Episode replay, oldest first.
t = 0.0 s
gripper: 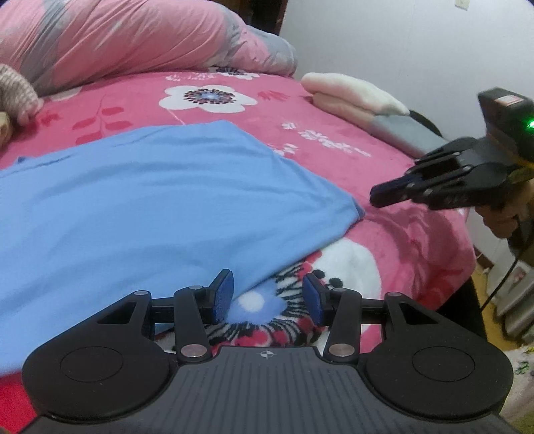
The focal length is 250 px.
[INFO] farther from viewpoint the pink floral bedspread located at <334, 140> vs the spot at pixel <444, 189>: the pink floral bedspread located at <334, 140>
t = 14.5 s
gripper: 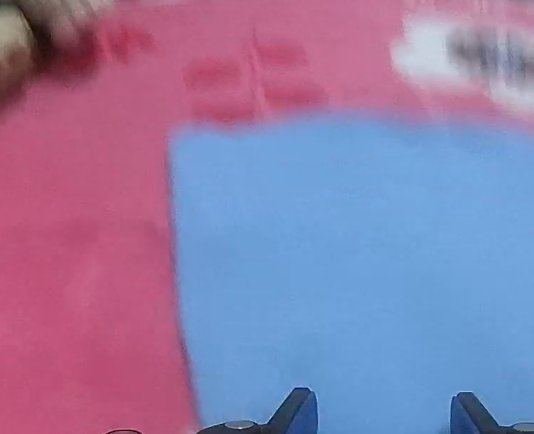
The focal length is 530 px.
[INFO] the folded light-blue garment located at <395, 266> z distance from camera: 22.9 centimeters
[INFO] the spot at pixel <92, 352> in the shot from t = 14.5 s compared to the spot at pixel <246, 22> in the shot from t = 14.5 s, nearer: the spot at pixel <92, 352> in the shot from t = 14.5 s
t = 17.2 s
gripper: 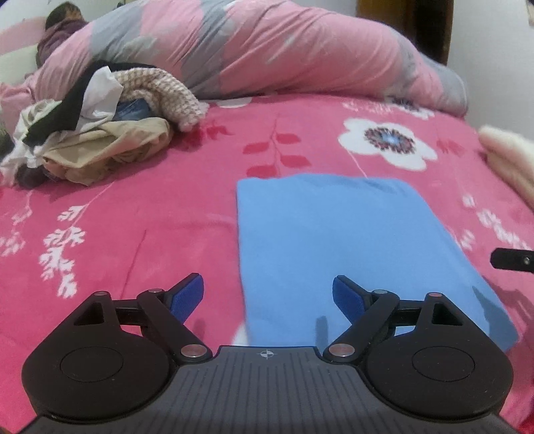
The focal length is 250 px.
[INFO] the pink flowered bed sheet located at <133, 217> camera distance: 27.1 centimeters
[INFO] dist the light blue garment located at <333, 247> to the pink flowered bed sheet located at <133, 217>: 23.1 centimeters
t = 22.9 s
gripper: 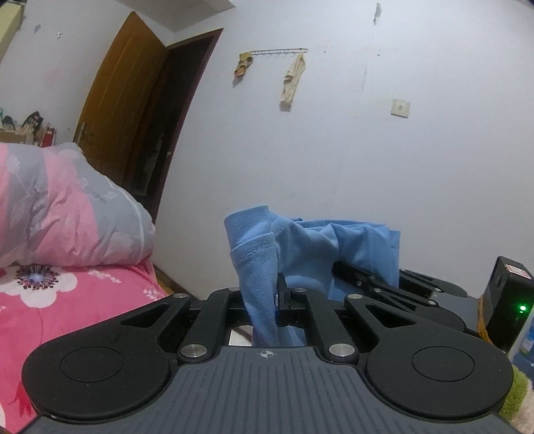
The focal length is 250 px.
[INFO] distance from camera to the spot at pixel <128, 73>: 154.6 centimeters
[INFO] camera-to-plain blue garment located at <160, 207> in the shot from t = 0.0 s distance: 20.2 centimeters
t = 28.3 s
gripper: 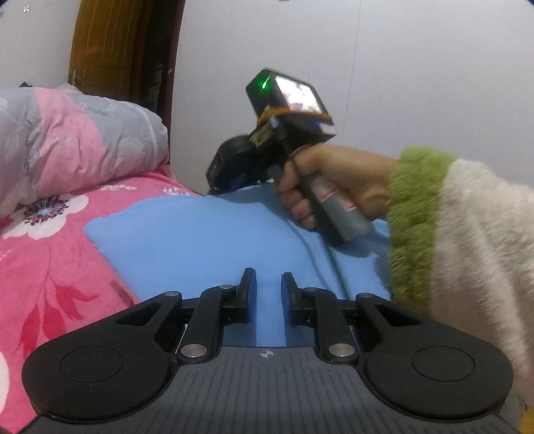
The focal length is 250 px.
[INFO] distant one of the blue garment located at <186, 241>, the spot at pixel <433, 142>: the spot at pixel <433, 142>
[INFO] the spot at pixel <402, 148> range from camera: 83.7 centimeters
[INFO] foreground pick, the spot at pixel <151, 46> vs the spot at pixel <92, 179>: the spot at pixel <92, 179>
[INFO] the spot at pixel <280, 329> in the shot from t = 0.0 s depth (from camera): 14.2 centimeters
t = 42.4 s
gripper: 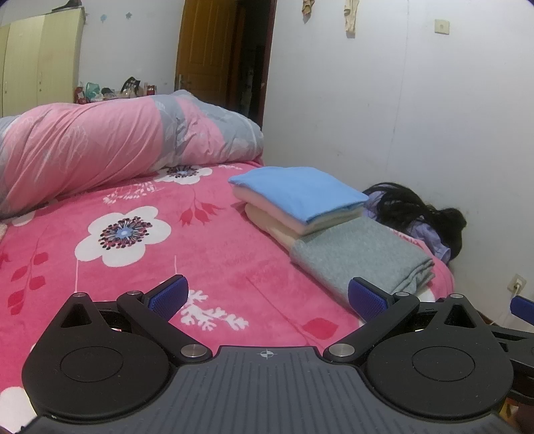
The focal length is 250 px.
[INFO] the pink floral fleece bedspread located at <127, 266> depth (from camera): 42.7 centimeters
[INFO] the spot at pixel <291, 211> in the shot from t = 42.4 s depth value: 48.1 centimeters
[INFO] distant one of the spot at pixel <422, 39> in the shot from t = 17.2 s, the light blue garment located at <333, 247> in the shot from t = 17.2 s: the spot at pixel <422, 39> in the shot from t = 17.2 s
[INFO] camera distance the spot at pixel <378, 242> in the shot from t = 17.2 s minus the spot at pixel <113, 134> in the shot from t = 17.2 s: -6.3 centimeters
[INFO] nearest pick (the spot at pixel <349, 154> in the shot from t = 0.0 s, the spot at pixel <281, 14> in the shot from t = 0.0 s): the spot at pixel <349, 154> in the shot from t = 0.0 s
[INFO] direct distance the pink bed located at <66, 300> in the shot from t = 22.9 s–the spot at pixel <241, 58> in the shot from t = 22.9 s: 153.0 centimeters
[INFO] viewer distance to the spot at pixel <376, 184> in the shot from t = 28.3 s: 19.4 centimeters
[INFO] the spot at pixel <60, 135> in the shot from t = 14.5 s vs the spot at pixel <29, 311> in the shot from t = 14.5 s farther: the spot at pixel <60, 135> in the shot from t = 14.5 s
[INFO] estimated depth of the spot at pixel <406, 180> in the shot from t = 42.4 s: 115.4 centimeters
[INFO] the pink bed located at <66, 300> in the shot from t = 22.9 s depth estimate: 38.5 centimeters
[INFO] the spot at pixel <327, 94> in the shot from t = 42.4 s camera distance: 142.7 centimeters
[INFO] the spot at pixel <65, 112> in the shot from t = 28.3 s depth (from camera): 43.0 centimeters
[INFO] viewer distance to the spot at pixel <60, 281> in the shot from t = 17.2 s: 18.6 centimeters
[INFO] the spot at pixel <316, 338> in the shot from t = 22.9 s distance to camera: 7.5 centimeters
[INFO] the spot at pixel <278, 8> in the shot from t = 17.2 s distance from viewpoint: 47.5 centimeters
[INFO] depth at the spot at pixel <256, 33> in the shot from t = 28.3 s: 99.3 centimeters
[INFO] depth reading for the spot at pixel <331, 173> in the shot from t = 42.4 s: 157.5 centimeters
